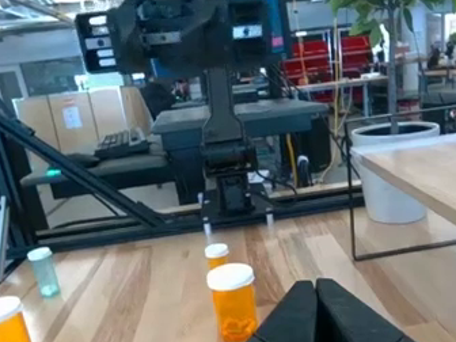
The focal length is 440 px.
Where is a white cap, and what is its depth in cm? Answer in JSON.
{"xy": [232, 276], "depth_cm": 42.4}
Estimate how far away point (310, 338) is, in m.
0.073
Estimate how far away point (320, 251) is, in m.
0.620
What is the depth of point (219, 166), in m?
0.738
